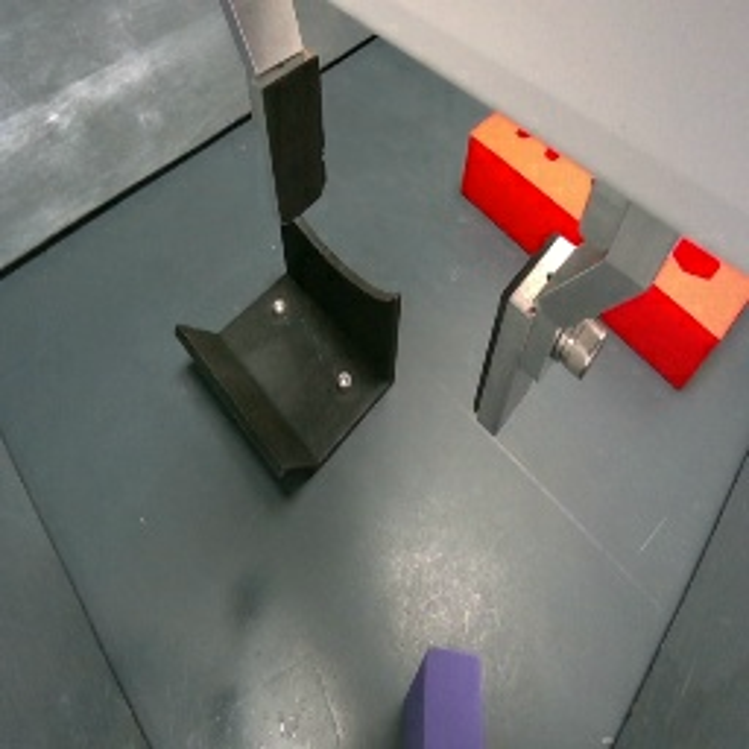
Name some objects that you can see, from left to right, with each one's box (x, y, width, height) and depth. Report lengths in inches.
- black metal bracket: [176, 219, 225, 258]; 13.6 in
- purple block: [404, 650, 82, 99]; 6.5 in
- red block: [462, 114, 287, 275]; 15.0 in

